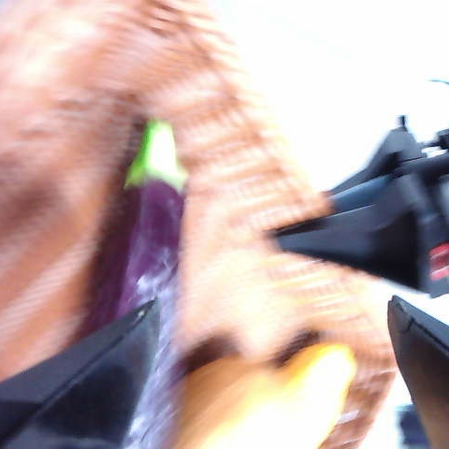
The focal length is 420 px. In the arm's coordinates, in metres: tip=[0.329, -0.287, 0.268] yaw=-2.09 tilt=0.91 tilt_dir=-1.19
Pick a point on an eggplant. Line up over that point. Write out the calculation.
Eggplant: pixel (146, 243)
Where the gripper would land: (176, 325)
Error right in the image ≈ -0.016 m
Error up in the image ≈ 0.034 m
Image right, in the arm's axes = (cos(yaw), sin(yaw)) = (cos(-2.09), sin(-2.09)) = (-0.496, -0.868)
Image up, in the arm's axes = (-sin(yaw), cos(yaw)) = (0.868, -0.496)
Move = error right × image right + error up × image up = -0.016 × (-0.496, -0.868) + 0.034 × (0.868, -0.496) = (0.037, -0.003) m
Goal = tip + move = (0.329, -0.287) + (0.037, -0.003) = (0.366, -0.290) m
Distance to move = √(0.037² + (-0.003)²) = 0.037 m
Already lined up (within 0.02 m)? 0.037 ≥ 0.02, so no
